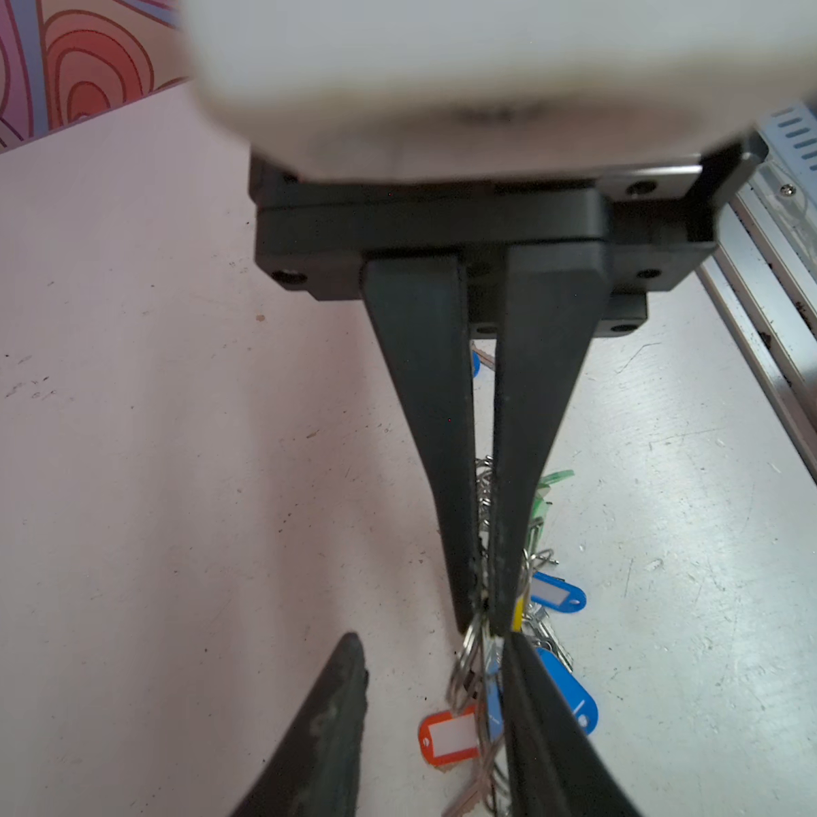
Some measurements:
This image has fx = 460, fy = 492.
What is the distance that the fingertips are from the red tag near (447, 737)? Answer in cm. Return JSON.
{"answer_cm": 20.0}

